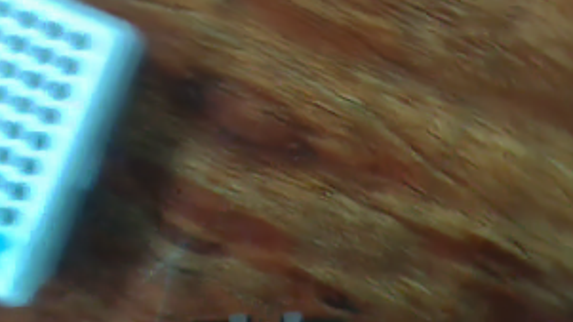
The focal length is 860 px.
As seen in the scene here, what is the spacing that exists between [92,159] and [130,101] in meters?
0.031

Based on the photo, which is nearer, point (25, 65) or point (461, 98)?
point (25, 65)

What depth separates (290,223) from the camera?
1.305 ft

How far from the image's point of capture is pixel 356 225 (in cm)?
40.0

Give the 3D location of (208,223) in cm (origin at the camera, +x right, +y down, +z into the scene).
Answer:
(-3.6, 2.9, 39.6)

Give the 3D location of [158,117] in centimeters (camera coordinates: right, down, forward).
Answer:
(-5.8, -2.0, 39.1)

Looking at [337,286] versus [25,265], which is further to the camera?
[337,286]

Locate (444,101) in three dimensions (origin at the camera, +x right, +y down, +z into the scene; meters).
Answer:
(0.073, -0.027, 0.398)

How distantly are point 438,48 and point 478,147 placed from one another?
0.162 feet

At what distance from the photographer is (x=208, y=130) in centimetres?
39.3

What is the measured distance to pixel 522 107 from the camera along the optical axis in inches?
15.74

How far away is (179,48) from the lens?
0.389m

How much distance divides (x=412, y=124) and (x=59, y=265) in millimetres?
173

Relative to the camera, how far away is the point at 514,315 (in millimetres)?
406

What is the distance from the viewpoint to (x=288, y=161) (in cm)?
39.6

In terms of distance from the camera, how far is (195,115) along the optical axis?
392 millimetres

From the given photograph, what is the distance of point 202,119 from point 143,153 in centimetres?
3.1

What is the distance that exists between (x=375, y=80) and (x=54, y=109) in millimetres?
147

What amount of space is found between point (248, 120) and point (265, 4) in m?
0.054

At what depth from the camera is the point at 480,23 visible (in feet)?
1.299
